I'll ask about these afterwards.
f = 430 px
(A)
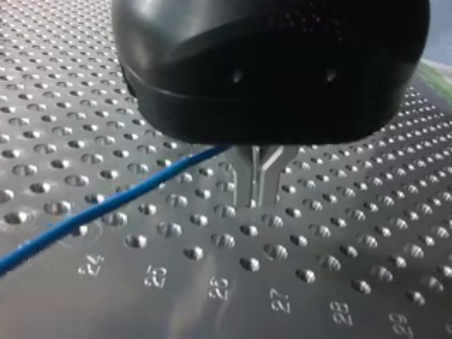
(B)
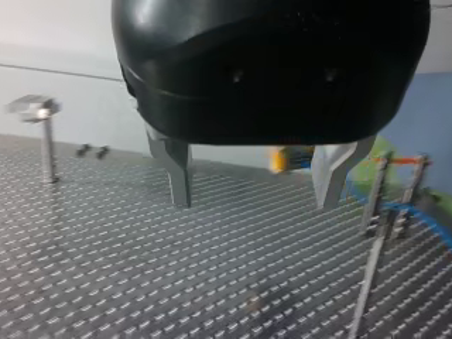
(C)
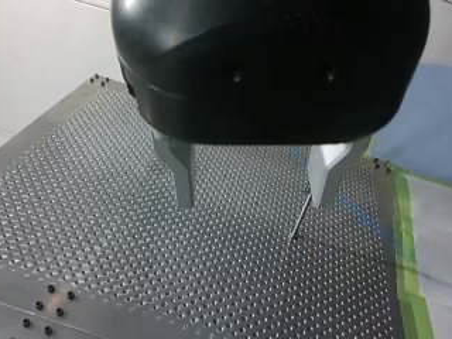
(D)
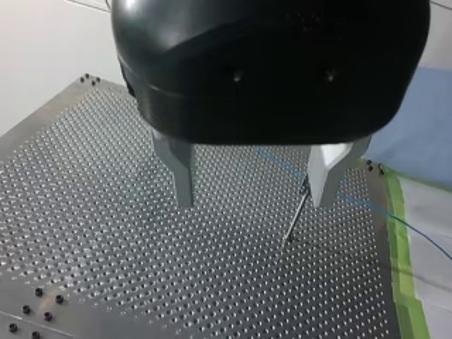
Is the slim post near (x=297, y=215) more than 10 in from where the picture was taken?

Yes

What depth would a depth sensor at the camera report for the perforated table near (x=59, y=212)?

About 28.3 in from the camera.

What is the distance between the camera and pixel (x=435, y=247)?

Its depth is about 35.4 in.

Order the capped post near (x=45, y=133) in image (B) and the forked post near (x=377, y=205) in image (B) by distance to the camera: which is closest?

It looks like the forked post is nearer.

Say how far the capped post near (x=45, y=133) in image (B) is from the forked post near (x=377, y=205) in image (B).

Approximately 16.1 in.

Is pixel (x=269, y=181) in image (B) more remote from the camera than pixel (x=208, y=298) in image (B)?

Yes

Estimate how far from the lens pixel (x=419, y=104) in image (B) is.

Depth: 41.2 in.

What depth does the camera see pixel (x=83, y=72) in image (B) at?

Approximately 45.0 in.

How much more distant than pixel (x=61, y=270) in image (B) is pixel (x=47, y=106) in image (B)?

The gap is 3.9 in.

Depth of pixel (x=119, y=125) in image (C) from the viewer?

It's about 39.3 in away.

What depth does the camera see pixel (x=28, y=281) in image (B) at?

Somewhere near 14.7 in.

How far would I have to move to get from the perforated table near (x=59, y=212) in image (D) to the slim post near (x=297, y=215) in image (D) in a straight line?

About 16.3 in.

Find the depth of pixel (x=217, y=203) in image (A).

I'd say 6.8 in.

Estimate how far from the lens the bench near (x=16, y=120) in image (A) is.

8.0 in.

